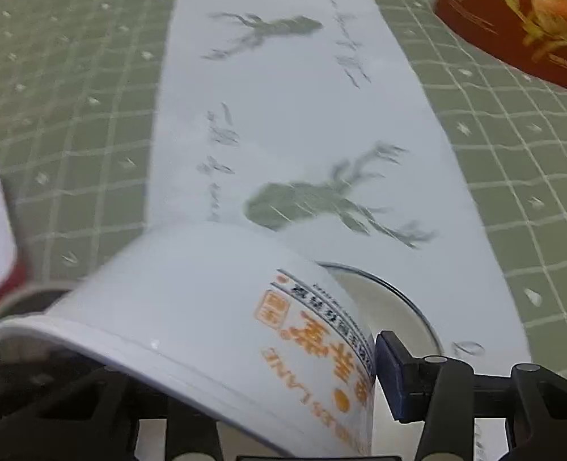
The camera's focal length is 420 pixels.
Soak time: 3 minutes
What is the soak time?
3 minutes

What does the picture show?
A black gripper is near a white item printed with orange and dark Asian characters, above a patterned tablecloth.

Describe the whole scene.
A curved white item with orange and dark printed characters fills the foreground, with black gripper parts along the bottom edge. Behind it is a pale round dish with a dark rim. The cloth below is green and white with deer shapes, and a reddish-brown object with a yellow pattern sits in the top right corner.

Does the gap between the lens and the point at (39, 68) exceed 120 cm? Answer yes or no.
No

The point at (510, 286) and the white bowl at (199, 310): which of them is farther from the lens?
point at (510, 286)

